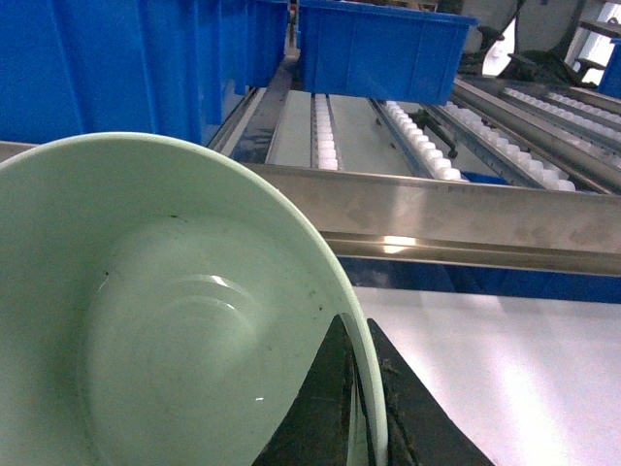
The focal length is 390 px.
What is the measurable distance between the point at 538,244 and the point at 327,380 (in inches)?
17.06

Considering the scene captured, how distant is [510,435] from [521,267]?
0.18 m

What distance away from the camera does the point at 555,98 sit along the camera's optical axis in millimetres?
1226

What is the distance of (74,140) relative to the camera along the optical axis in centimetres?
7.6

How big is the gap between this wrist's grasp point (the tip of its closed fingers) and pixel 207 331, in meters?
0.05

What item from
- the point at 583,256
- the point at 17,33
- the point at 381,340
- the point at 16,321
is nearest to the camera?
the point at 381,340

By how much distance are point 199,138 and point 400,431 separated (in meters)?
0.37

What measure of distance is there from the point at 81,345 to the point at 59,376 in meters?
0.01

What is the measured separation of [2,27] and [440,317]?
520 millimetres

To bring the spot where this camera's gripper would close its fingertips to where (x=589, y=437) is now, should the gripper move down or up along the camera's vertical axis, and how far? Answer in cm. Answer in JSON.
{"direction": "down", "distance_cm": 17.7}

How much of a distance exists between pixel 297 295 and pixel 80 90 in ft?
1.09

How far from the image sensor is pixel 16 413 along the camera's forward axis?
109mm

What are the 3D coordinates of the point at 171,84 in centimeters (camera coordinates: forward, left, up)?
(33.3, 12.8, 13.5)

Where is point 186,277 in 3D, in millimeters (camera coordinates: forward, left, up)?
(120, 41, -11)

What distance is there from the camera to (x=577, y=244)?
433 millimetres

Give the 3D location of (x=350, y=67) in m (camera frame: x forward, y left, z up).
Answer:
(0.806, -0.066, 0.361)

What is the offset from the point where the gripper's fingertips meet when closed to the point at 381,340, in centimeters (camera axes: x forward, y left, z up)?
(-1.8, -0.5, 0.1)

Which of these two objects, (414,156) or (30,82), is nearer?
(30,82)

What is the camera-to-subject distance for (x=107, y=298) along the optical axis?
0.12 m

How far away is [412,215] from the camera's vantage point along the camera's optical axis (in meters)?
0.40

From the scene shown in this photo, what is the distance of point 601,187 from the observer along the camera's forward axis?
0.55 meters

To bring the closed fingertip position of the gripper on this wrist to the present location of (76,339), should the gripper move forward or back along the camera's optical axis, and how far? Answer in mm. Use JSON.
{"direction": "forward", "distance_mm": 21}

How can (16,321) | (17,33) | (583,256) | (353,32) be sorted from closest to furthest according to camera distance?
(16,321) → (17,33) → (583,256) → (353,32)

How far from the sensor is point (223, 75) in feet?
1.62

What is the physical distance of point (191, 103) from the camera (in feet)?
1.17

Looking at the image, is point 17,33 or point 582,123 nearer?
point 17,33
